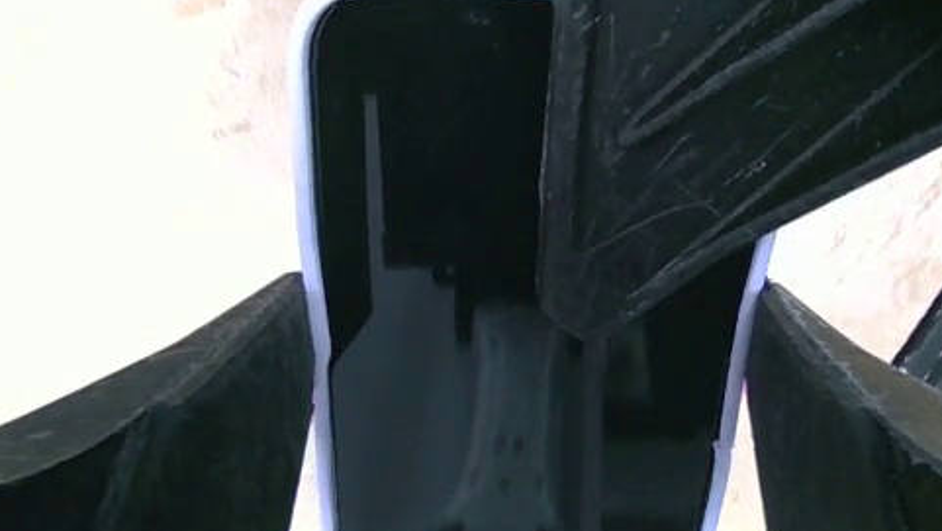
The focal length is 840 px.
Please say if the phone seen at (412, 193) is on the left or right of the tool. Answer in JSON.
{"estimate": "left"}
